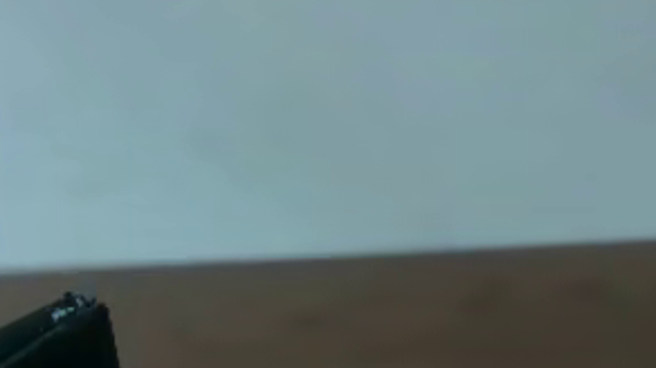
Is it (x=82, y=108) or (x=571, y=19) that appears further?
(x=82, y=108)

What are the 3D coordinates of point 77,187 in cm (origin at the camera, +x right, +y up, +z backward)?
(-22.0, 0.0, -70.2)

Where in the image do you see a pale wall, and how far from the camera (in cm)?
[457, 34], 58.7 cm

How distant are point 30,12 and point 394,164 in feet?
1.088

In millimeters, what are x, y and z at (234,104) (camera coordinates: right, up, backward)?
(-77, 70, -645)

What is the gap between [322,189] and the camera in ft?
2.171

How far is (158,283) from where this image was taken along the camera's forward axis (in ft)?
2.271

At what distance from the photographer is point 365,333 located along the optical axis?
0.567m

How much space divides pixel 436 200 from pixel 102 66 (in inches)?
12.20

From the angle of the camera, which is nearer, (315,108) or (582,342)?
(582,342)

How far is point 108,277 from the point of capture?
0.717 m

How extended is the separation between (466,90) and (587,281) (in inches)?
7.36

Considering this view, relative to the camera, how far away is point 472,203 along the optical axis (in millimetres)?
642

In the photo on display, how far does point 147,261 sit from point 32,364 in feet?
2.116

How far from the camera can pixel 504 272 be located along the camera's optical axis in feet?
2.019

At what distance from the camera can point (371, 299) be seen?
0.610 meters

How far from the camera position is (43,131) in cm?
68.6

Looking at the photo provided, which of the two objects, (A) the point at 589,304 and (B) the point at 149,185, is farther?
(B) the point at 149,185
